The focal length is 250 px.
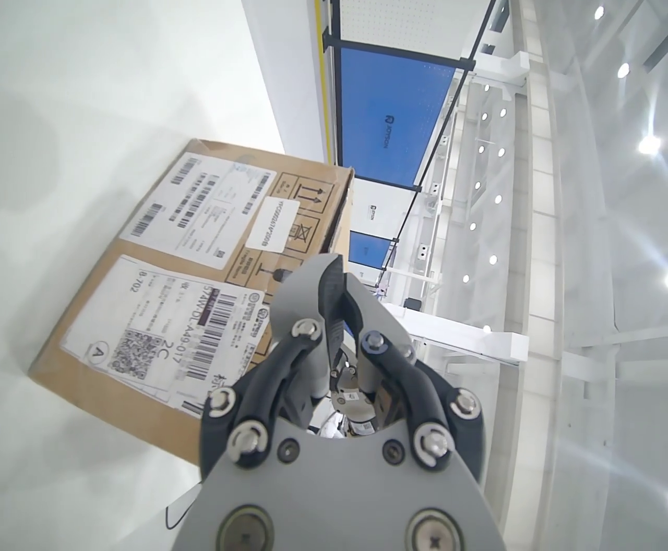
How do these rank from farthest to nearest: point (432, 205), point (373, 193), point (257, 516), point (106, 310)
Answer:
1. point (432, 205)
2. point (373, 193)
3. point (106, 310)
4. point (257, 516)

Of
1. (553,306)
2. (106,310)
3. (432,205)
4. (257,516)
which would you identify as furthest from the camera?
(432,205)

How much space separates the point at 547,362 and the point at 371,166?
426.3 centimetres

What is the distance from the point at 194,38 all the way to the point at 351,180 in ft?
0.620

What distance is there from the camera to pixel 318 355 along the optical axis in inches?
3.50

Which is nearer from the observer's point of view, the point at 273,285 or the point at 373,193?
the point at 273,285

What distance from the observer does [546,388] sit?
3.885 metres

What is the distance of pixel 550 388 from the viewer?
3880 mm

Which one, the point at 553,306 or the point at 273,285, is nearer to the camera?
the point at 273,285

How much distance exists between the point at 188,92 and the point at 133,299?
19.1 cm

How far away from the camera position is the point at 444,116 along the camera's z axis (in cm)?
216.6

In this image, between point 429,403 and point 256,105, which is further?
point 256,105

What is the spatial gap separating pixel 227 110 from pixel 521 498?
18.166 ft

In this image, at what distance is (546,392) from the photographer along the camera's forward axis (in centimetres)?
387.3

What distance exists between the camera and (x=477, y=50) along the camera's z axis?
1620mm

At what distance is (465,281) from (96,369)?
21.789 feet

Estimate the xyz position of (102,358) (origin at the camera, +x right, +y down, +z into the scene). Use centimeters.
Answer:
(-15.7, 5.4, 15.4)

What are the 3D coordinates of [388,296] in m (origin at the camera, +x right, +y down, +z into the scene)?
(1.199, 0.535, 6.371)

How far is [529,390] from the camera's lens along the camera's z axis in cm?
390.1

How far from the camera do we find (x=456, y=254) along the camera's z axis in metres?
6.165

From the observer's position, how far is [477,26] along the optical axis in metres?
1.486

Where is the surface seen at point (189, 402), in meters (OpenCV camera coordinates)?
(-0.092, 0.077, 0.146)

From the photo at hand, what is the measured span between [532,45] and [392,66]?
596.0 cm
